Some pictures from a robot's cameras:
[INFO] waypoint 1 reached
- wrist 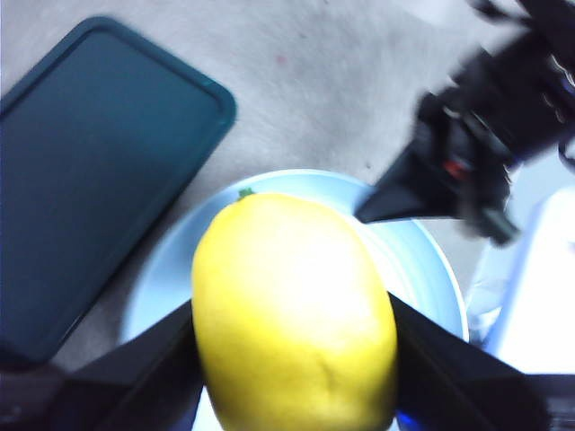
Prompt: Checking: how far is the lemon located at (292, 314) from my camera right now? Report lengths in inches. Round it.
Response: I'd say 3 inches.

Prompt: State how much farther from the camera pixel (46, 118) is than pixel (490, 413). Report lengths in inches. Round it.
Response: Approximately 11 inches.

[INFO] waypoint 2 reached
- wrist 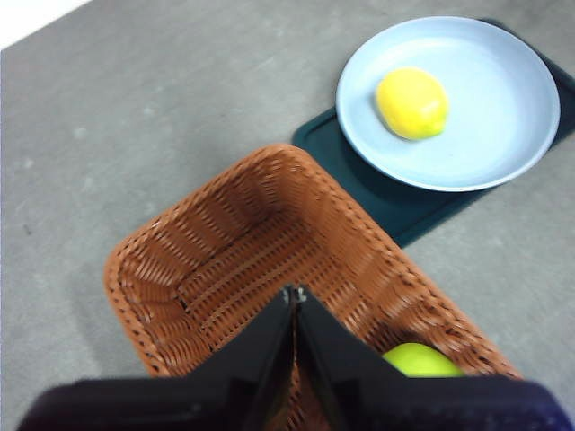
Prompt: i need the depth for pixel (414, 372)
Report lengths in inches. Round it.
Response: 10 inches from the camera.

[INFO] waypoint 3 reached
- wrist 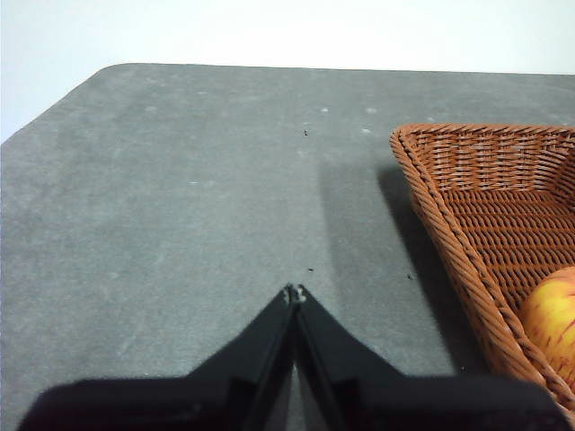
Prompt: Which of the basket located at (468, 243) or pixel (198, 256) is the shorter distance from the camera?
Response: The basket located at (468, 243), by the look of it.

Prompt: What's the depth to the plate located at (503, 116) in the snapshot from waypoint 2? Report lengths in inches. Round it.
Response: Maybe 16 inches.

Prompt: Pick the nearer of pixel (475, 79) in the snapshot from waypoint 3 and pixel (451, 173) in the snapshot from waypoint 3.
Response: Should be pixel (451, 173) in the snapshot from waypoint 3.

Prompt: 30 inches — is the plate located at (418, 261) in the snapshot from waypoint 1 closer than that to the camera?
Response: yes

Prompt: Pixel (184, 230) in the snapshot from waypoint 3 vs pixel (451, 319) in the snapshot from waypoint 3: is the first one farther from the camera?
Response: yes

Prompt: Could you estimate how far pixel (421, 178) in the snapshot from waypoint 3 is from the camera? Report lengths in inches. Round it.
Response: Its depth is about 12 inches.

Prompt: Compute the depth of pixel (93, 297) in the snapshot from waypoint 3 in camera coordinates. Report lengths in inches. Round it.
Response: It's roughly 11 inches from the lens.

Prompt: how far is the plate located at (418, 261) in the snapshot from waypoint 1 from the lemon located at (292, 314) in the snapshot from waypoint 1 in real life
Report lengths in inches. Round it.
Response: They're about 10 inches apart.

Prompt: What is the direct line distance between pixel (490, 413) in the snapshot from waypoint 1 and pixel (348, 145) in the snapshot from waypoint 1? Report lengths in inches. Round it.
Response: Just about 13 inches.

